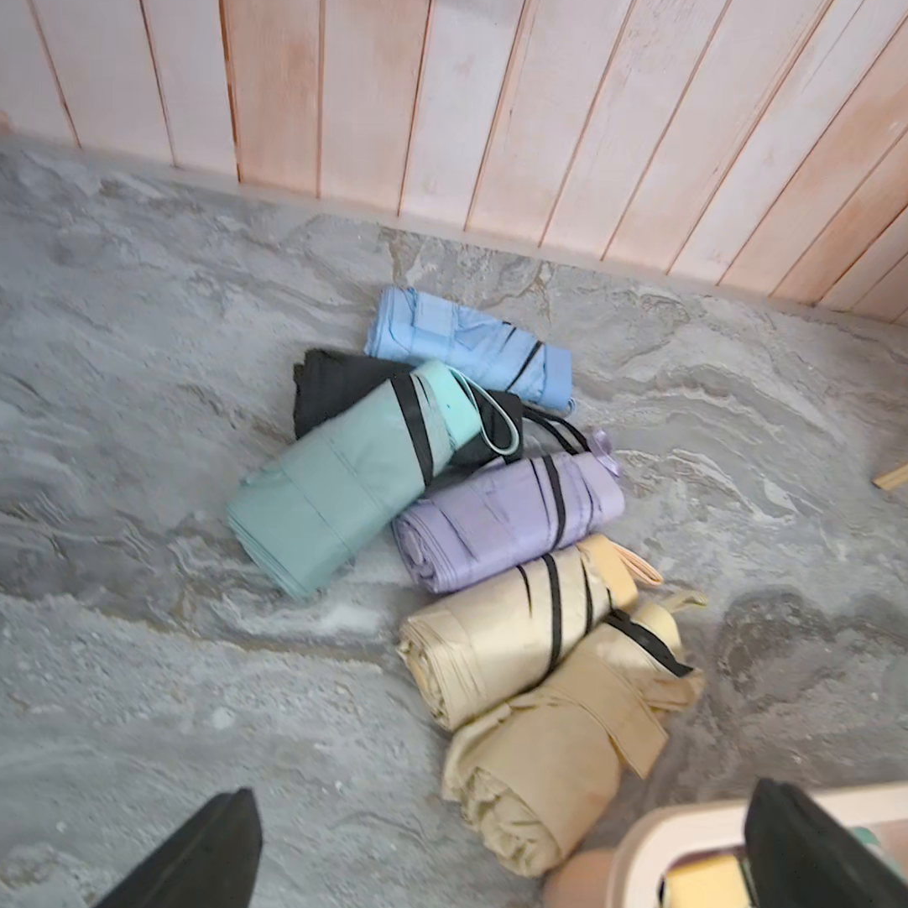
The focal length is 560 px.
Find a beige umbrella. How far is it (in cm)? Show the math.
Pixel: (532, 762)
Opposite edges: (473, 828), (680, 644)
Size in pixels = sqrt((680 - 473)**2 + (828 - 644)**2) = 277 px
Real size ~ 15.2 cm
Distance from the camera = focal length * real size / size in pixels = 560 * 15.2 / 277 = 30.7 cm
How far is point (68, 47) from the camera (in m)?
0.396
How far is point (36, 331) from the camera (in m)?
0.358
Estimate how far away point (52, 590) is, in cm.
30.1
